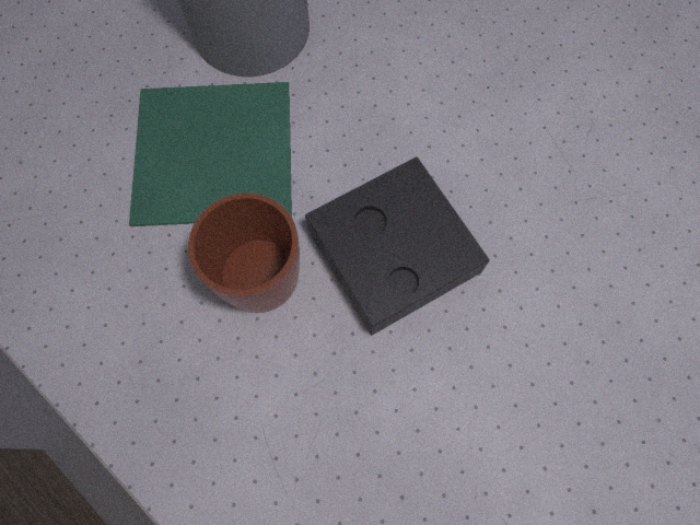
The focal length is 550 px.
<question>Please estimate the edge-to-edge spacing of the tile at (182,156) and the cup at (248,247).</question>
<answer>~1.2 cm</answer>
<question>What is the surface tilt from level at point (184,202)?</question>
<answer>~0°</answer>
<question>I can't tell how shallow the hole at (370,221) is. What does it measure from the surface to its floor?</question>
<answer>~0.5 cm</answer>
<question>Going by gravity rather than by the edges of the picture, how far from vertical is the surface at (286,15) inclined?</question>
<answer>~0°</answer>
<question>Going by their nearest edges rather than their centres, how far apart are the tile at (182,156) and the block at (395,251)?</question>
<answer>~1.3 cm</answer>
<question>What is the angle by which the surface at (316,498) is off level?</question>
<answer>~0°</answer>
